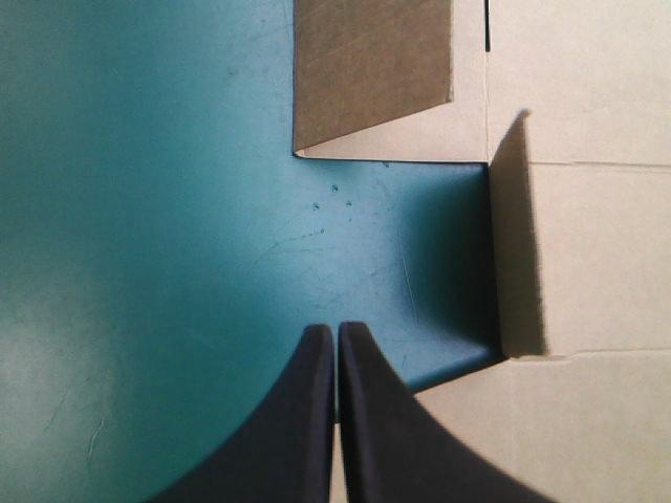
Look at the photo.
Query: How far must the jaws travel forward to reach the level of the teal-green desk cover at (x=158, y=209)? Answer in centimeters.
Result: 13.9 cm.
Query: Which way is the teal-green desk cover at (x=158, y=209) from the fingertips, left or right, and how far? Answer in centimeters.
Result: Left 8.4 cm.
